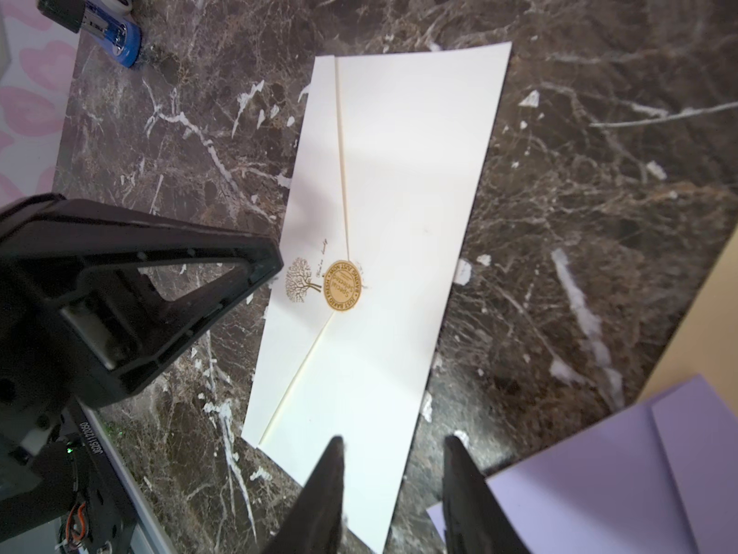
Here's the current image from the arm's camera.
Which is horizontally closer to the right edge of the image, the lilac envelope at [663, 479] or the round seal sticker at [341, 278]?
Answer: the lilac envelope
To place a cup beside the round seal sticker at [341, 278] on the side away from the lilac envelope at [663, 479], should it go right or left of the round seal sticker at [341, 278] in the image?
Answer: left
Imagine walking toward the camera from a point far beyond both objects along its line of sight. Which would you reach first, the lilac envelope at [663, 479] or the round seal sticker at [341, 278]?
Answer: the round seal sticker
